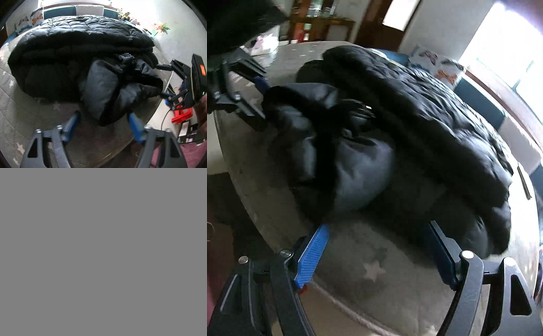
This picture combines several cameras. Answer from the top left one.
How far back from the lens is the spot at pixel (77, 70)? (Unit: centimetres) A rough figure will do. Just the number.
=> 12
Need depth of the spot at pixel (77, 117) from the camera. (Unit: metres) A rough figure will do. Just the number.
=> 0.09
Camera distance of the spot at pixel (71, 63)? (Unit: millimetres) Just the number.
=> 118
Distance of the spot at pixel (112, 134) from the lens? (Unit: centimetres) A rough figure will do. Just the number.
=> 10
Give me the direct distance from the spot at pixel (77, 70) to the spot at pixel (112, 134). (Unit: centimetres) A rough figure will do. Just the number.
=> 11
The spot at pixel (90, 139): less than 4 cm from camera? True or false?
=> false
